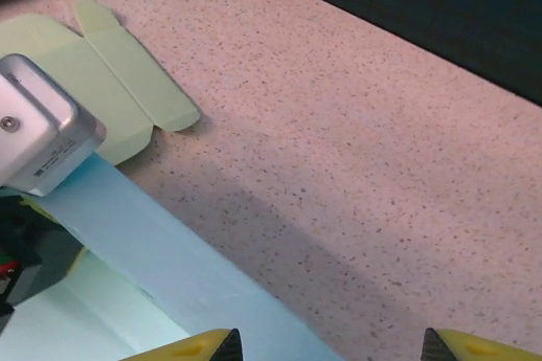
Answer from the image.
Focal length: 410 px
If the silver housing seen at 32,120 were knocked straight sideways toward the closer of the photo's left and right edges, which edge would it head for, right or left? Left.
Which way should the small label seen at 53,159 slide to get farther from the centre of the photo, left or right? Left.
